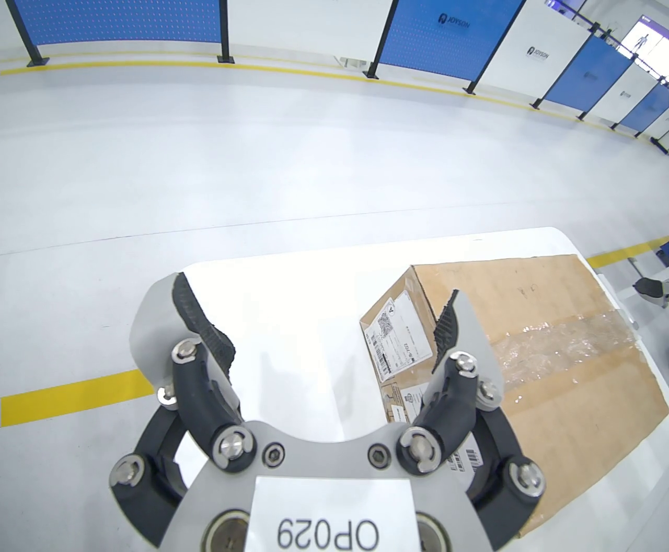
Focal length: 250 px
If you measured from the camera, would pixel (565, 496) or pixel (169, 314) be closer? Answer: pixel (169, 314)
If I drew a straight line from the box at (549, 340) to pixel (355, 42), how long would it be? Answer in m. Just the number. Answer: 3.037
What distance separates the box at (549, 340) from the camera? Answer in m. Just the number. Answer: 0.263
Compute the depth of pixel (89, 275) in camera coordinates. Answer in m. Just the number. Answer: 0.949
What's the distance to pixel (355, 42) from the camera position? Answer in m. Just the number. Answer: 2.230
